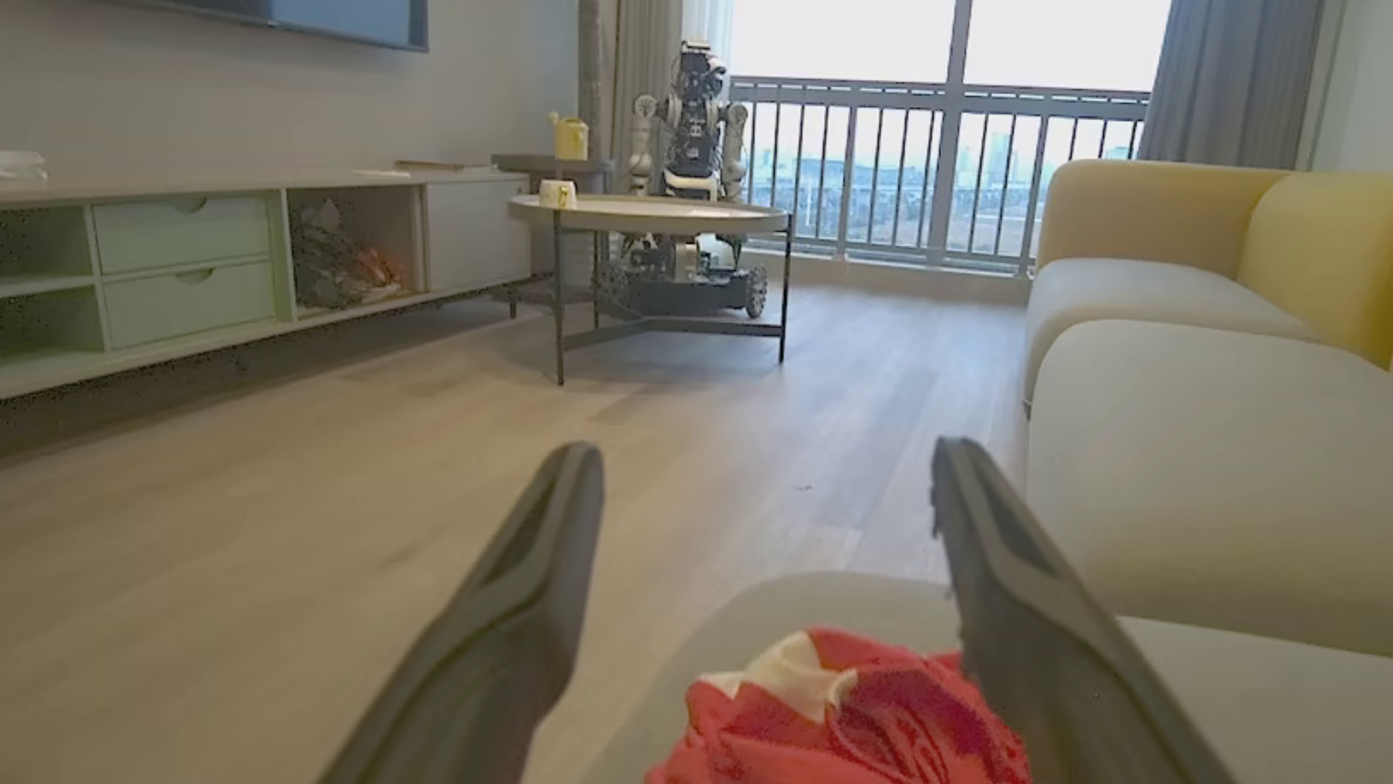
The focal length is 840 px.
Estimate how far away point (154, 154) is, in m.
2.016
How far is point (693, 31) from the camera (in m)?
4.015
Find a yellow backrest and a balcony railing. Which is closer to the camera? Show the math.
Yellow backrest: pixel (1340, 231), depth ≈ 181.9 cm
Balcony railing: pixel (907, 166), depth ≈ 411.9 cm
Comparison: 181.9 < 411.9
Closer to the camera: yellow backrest
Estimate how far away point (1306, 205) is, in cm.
209.3
